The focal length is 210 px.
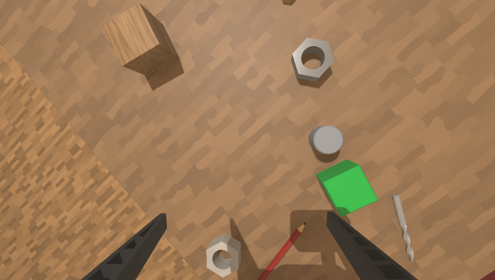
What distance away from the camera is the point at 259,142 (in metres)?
0.259

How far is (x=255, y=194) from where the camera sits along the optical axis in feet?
0.864

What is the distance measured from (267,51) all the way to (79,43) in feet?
0.817

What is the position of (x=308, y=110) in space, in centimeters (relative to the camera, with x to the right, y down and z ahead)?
(7.2, -3.5, 25.0)

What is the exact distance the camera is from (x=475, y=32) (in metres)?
0.223

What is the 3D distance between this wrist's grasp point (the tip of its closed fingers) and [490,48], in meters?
0.307

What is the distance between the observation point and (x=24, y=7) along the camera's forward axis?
0.948 feet

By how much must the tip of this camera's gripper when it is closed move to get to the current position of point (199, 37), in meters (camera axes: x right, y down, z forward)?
(-0.058, -0.179, 0.120)

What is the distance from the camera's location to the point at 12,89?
1.016 meters

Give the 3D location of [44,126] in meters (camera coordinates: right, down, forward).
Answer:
(-0.963, -0.065, 1.006)

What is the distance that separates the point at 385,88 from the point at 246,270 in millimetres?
276

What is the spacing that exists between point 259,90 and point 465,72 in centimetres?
22.0

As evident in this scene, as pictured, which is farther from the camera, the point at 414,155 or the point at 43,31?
the point at 43,31

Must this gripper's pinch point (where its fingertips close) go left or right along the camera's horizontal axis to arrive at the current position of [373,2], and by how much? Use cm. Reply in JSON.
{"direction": "right", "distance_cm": 14.0}

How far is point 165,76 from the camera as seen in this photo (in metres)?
0.269

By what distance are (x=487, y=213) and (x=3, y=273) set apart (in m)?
1.835

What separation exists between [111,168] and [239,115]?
19.0 centimetres

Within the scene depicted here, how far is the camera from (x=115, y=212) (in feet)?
3.232

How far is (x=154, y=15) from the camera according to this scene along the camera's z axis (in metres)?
0.266

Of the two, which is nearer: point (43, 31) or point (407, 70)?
point (407, 70)

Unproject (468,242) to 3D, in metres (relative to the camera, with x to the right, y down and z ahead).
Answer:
(0.247, 0.114, 0.236)

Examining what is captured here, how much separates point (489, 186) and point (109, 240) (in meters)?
1.266

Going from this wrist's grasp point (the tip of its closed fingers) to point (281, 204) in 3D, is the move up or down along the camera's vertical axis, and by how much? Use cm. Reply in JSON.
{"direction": "down", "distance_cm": 2.6}

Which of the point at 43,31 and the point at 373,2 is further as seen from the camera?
the point at 43,31

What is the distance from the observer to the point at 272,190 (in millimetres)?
261
